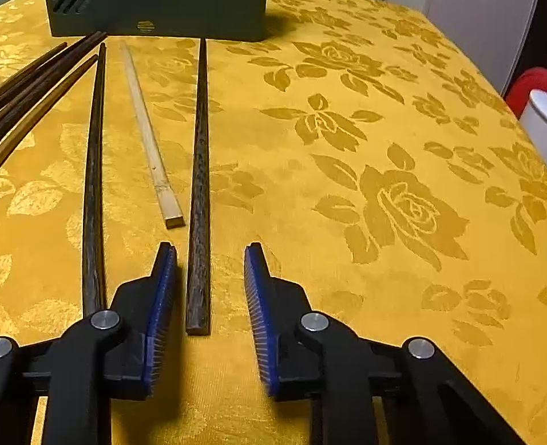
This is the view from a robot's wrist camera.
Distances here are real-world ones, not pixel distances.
What's the as-the-crow-flies distance from pixel <220, 290> to pixel <225, 231>? A rough figure will do. Tell me briefly.
=> About 3 cm, straight-line.
I'm wondering how far pixel <428, 397> is from pixel <243, 126>. A rough figure will do. Answer in a sentence.
=> It comes to 17 cm.
Guess how far pixel <428, 397> is from the lens. A rough figure will do. Answer in a sentence.
=> That's 6 cm.
